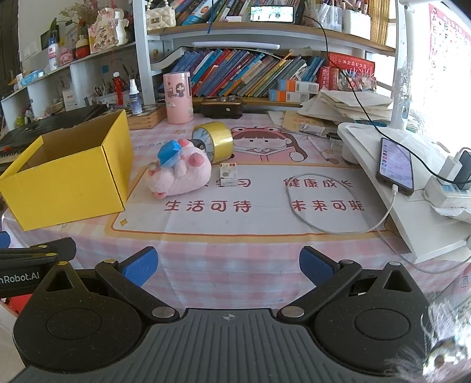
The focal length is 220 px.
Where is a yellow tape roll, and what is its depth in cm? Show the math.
Pixel: (215, 135)
Edge pixels: (203, 124), (229, 158)
Apparent span = sqrt((229 - 203)^2 + (158 - 124)^2) = 43 px
Physical span: about 8.4 cm
Depth = focal length * physical span / apparent span = 220 * 8.4 / 43 = 43.0 cm
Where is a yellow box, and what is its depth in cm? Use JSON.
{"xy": [72, 174], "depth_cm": 27.0}
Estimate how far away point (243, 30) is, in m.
0.654
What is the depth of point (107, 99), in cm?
85.8
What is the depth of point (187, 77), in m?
0.592
